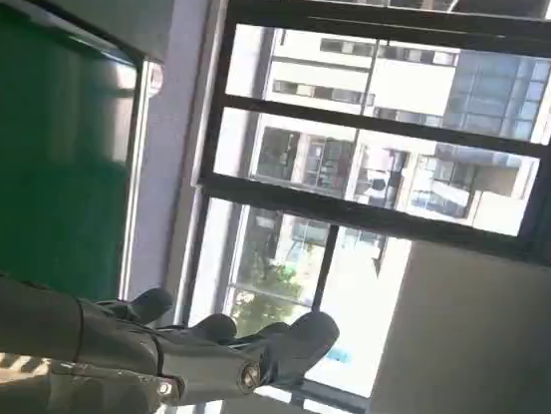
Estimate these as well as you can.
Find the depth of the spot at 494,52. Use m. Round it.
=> approx. 2.59m
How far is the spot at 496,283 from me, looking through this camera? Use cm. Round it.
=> approx. 252cm
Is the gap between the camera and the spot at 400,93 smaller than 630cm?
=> yes
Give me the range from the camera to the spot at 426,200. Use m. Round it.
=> approx. 2.68m
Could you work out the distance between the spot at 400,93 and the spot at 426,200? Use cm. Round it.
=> approx. 66cm
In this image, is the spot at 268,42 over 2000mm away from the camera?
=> yes
